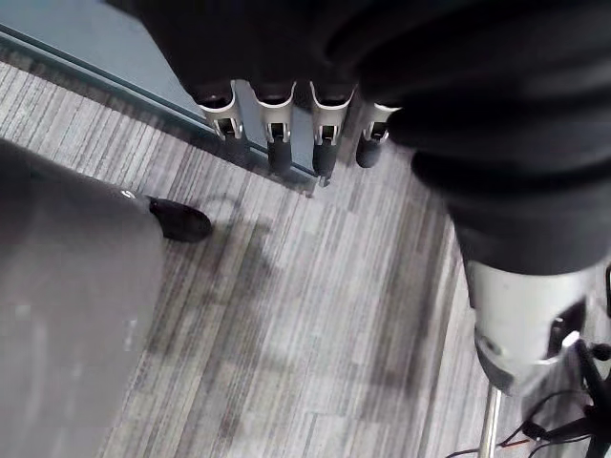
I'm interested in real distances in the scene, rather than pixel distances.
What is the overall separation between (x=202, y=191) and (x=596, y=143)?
0.583 metres

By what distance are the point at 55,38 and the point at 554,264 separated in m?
0.564

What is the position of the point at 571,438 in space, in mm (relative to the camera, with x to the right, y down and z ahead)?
(731, 569, 818)

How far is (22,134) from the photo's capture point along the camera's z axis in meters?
0.465

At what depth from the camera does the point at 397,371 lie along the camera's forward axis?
28.41 inches

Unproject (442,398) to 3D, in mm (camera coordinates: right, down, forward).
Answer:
(338, 422, 772)

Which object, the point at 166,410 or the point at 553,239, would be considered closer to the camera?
the point at 553,239

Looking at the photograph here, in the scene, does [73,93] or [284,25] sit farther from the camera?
[73,93]

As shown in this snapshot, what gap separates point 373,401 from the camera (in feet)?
2.274

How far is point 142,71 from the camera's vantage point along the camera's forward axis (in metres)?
0.408

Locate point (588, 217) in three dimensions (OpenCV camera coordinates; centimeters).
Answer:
(6.4, -0.5, 6.8)

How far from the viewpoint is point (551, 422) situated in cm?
92.2

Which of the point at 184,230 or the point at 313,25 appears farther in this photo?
the point at 184,230

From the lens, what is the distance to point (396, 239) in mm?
733

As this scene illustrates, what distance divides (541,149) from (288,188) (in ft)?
1.932

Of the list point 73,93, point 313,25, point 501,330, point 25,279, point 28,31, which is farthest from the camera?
point 73,93

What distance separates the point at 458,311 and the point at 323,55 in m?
0.868

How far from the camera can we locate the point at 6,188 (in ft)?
0.483

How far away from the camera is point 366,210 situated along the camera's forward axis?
2.304 ft

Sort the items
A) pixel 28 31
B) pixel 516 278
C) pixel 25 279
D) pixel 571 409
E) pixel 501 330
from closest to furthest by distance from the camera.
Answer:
pixel 516 278
pixel 501 330
pixel 25 279
pixel 28 31
pixel 571 409

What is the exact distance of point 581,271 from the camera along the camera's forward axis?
0.082 metres

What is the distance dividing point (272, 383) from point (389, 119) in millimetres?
629

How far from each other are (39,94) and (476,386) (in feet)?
3.846
